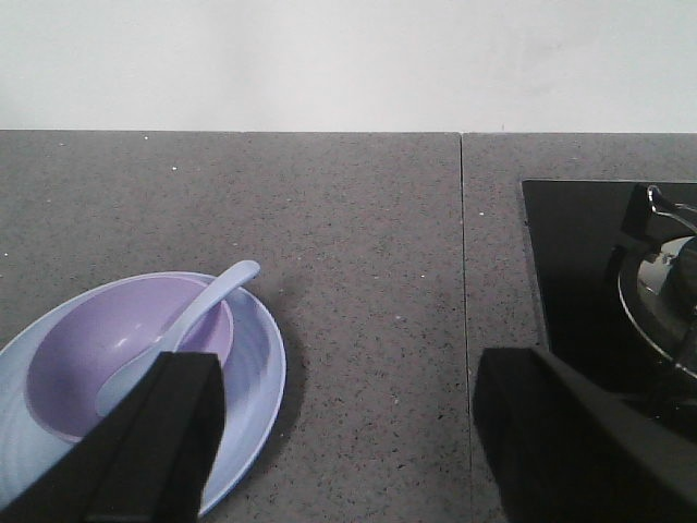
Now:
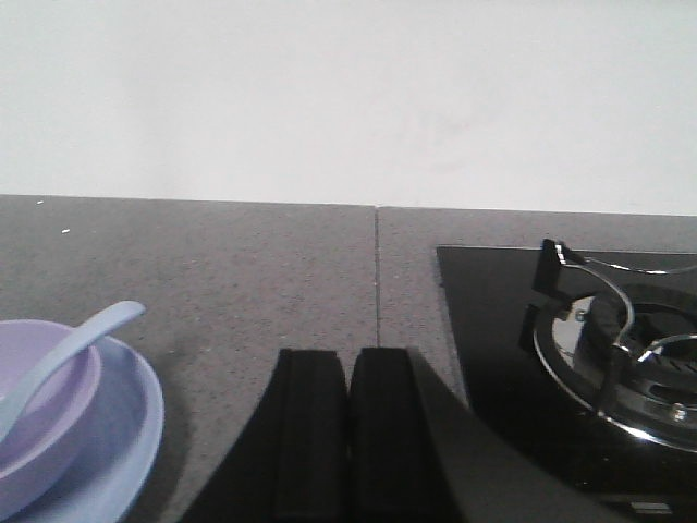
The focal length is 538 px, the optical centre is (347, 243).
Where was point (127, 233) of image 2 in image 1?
[228, 170]
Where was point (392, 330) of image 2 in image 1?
[477, 272]
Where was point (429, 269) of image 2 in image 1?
[514, 205]
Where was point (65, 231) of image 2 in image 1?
[174, 169]
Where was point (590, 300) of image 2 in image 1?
[681, 243]
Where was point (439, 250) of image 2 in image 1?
[525, 183]
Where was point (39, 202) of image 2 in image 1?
[145, 137]
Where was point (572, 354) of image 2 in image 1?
[655, 299]
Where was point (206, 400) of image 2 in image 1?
[315, 336]
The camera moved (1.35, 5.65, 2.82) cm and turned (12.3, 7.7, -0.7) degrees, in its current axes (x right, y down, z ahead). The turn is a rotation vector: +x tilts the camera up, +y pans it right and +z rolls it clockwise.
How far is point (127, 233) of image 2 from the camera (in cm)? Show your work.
Same point in image 1: (228, 170)
Lens distortion: small
Corrected for the turn = (228, 170) rotated by (-12.3, -7.7, 0.7) degrees = (150, 284)
Disparity in y = 284 − 233 = 51 px
Pixels from centre = 284 − 243 = 41 px
Depth = (focal length × move down − pixels from centre × move ahead) ÷ disparity = (538 × 5.65 − 41 × 2.82) ÷ 51 = (3039.7 − 115.62) ÷ 51 = 2924.08 ÷ 51 = 57.3 cm
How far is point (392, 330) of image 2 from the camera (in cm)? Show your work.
Same point in image 1: (477, 272)
Lens distortion: small
Corrected for the turn = (477, 272) rotated by (-12.3, -7.7, 0.7) degrees = (404, 390)
Disparity in y = 390 − 330 = 60 px
Pixels from centre = 390 − 243 = 147 px
Depth = (focal length × move down − pixels from centre × move ahead) ÷ disparity = (538 × 5.65 − 147 × 2.82) ÷ 60 = (3039.7 − 414.54) ÷ 60 = 2625.16 ÷ 60 = 43.8 cm
